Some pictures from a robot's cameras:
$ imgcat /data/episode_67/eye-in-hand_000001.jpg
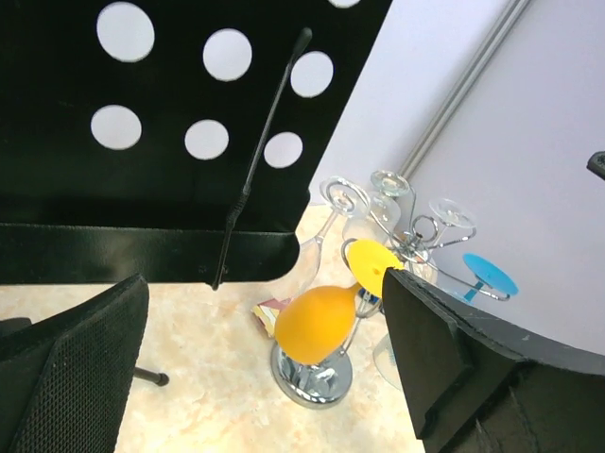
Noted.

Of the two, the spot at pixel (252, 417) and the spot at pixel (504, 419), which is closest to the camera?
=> The spot at pixel (504, 419)
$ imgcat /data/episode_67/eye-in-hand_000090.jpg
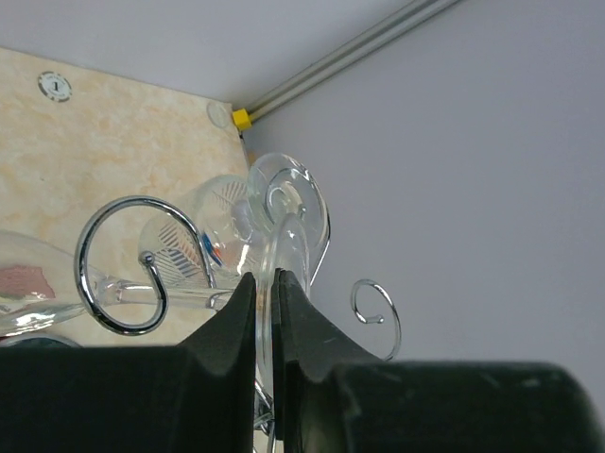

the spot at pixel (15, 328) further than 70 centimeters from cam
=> Nope
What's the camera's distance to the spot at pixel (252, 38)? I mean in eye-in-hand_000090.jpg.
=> 59.9 centimeters
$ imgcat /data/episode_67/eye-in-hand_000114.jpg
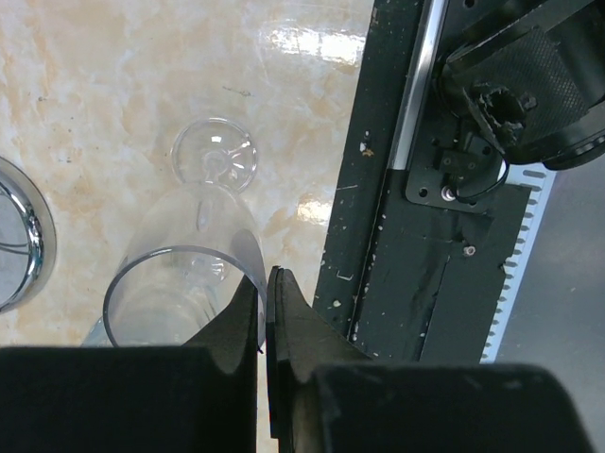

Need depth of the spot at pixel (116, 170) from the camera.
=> 32.5 centimeters
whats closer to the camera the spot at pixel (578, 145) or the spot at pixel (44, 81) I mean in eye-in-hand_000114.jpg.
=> The spot at pixel (578, 145)
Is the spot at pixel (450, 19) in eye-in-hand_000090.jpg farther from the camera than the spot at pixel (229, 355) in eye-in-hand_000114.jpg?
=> Yep
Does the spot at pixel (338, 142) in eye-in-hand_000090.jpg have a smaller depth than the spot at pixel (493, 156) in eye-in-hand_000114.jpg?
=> Nope
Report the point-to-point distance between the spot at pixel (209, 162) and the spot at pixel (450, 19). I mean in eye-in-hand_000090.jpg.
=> 43.0 centimeters
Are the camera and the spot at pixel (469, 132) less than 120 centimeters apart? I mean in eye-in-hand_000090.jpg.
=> Yep
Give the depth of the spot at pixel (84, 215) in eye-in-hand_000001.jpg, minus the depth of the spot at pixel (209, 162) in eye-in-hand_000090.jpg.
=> -48.5 centimeters
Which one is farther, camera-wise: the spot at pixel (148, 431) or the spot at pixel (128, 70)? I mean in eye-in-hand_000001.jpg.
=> The spot at pixel (148, 431)
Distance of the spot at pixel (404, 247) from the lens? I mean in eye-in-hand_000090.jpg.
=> 68.5 centimeters
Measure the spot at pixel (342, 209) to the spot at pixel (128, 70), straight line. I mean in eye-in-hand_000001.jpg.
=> 36.1 centimeters
